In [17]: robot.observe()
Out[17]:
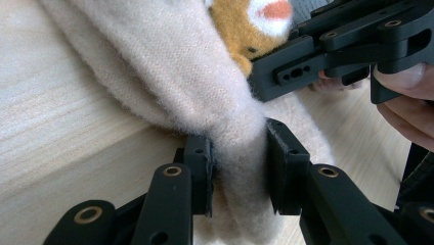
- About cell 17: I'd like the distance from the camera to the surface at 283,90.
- ~9.7 cm.
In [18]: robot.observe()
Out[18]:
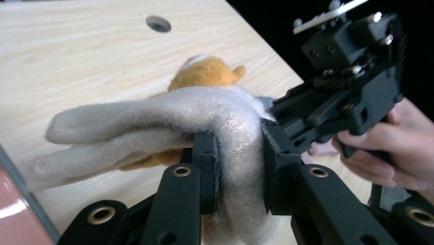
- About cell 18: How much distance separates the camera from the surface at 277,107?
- ~21.6 cm.
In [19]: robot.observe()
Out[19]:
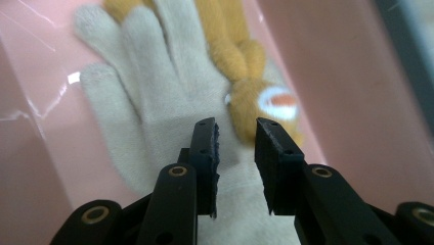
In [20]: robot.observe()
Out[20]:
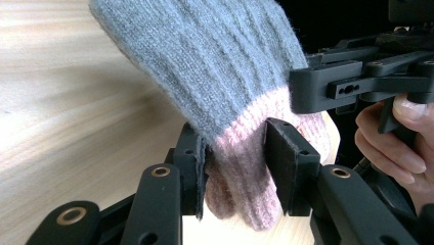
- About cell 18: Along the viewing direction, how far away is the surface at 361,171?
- ~21.7 cm.
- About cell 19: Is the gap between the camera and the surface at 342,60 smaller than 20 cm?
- Yep.
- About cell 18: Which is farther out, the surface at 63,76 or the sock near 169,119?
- The surface at 63,76.
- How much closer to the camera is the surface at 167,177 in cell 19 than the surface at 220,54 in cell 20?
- 2.5 cm.
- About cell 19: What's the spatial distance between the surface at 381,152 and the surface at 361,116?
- ~2.3 cm.
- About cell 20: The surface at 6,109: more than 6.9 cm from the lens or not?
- Yep.
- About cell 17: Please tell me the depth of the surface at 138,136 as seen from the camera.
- ~10.3 cm.
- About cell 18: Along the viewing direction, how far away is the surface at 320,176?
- ~6.9 cm.
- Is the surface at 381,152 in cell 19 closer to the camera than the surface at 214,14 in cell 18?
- Yep.
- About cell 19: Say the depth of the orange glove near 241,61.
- ~11.5 cm.
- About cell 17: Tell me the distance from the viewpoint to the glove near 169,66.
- ~7.8 cm.
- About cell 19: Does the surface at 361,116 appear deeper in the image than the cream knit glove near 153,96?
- Yep.
